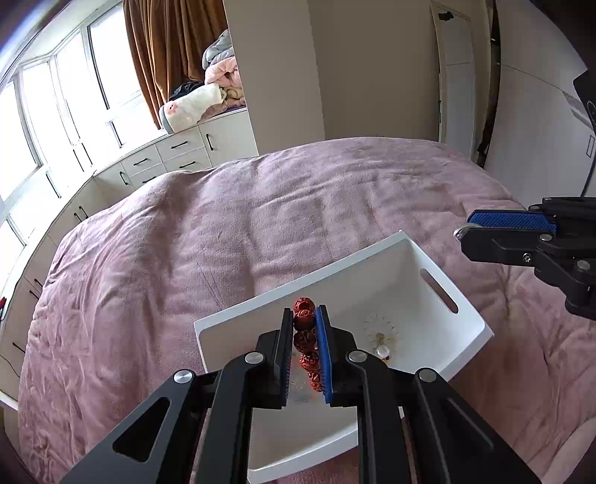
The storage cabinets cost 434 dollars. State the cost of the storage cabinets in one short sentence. The storage cabinets cost 434 dollars.
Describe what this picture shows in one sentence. A black gripper with blue pads holds a string of dark red, bead-like objects over a white tray on a bed with a pinkish-mauve cover, with windows and white cabinets behind and part of another gripper at the right.
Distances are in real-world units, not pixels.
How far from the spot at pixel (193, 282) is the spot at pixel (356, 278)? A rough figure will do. Looks like 11 in.
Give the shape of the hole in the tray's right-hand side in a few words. An elongated oval slot
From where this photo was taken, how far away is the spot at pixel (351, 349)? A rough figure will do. I'd estimate 3 in.
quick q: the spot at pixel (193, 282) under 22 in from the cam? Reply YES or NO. YES
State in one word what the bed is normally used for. Sleeping
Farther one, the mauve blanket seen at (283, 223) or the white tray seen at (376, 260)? The more distant is the mauve blanket.
